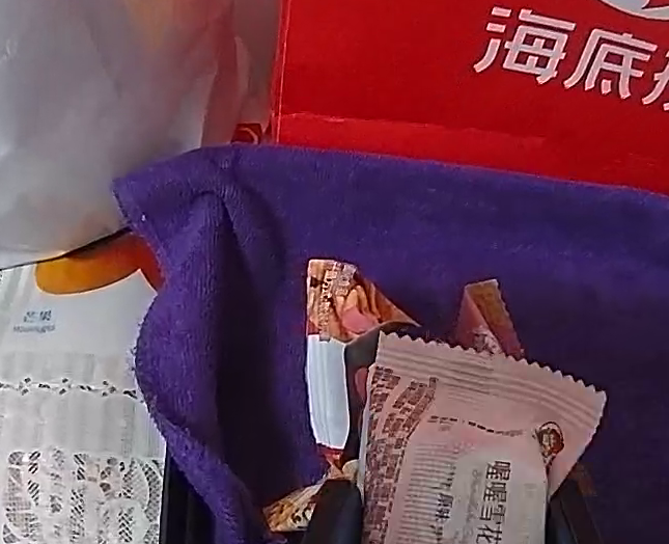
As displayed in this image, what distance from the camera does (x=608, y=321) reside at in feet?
0.773

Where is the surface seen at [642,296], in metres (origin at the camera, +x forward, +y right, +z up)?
(0.245, 0.128, -0.009)

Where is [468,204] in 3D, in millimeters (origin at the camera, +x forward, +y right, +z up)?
(237, 50, 26)

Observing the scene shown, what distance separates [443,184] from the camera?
9.21 inches

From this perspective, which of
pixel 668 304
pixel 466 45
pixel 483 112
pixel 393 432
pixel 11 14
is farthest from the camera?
pixel 668 304

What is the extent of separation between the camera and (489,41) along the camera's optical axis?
0.653ft

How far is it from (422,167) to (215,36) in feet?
0.309

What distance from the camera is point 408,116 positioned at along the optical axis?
225 millimetres

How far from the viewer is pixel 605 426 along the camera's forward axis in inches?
8.15

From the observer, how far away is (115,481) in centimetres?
17.9

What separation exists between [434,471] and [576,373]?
0.434 feet

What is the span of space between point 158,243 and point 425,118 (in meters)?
0.103

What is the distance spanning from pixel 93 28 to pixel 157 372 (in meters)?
0.100

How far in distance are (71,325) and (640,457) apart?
0.679 feet

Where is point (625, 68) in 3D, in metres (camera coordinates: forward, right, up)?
(0.203, 0.101, 0.076)

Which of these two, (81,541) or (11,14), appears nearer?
(11,14)

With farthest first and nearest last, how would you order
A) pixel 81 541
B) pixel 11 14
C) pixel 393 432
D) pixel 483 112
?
pixel 483 112 > pixel 81 541 > pixel 11 14 > pixel 393 432

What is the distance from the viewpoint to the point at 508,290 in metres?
0.239

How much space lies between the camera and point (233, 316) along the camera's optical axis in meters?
0.196

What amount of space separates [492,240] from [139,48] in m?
0.148

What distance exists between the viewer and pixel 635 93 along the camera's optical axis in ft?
0.695

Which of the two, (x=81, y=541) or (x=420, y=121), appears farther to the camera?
(x=420, y=121)

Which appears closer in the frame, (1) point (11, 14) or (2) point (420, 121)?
(1) point (11, 14)
